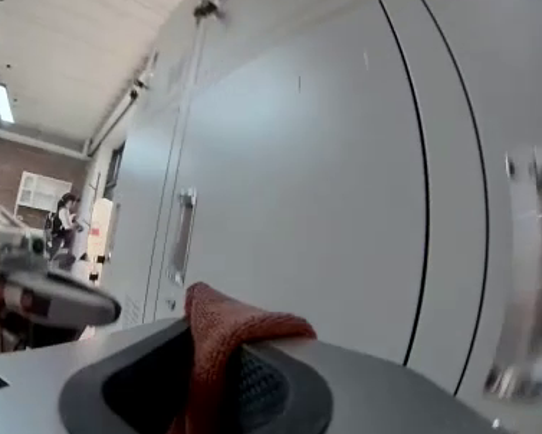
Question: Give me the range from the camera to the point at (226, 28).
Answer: Looks like 10.3 inches.

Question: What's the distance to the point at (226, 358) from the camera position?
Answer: Its depth is about 3.0 inches.

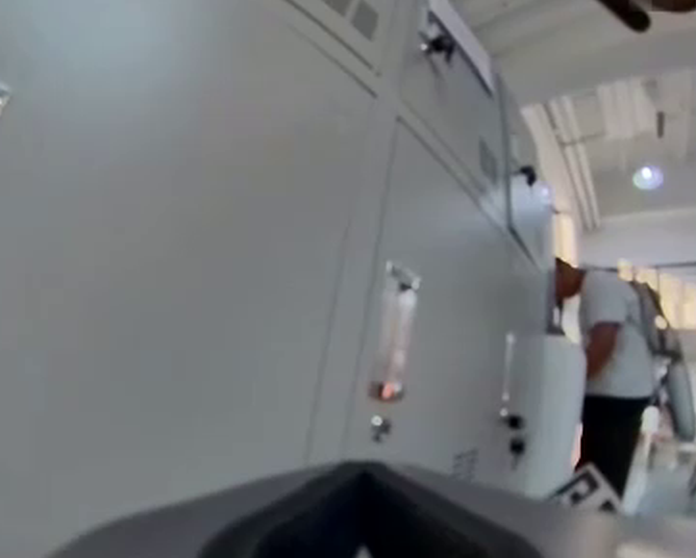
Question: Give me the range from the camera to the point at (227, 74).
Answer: Looks like 6.1 inches.

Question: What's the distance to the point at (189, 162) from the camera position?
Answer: Its depth is about 5.4 inches.

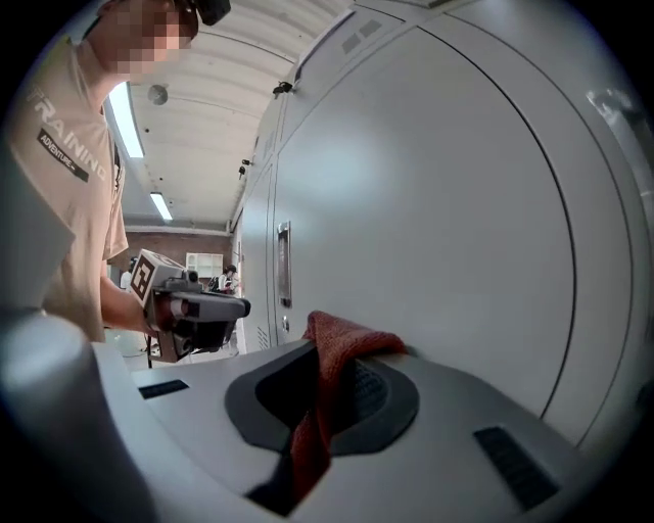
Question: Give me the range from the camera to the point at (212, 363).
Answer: Looks like 2.2 inches.

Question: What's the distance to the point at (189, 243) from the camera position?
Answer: Its depth is about 130.8 inches.

